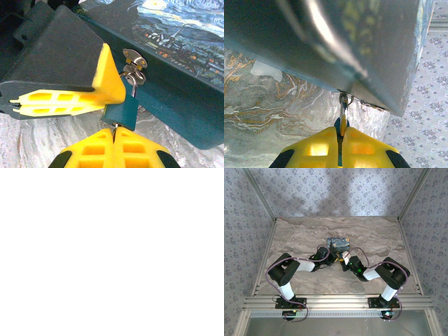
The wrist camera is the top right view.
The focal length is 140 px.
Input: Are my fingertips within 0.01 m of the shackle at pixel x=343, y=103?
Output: nope
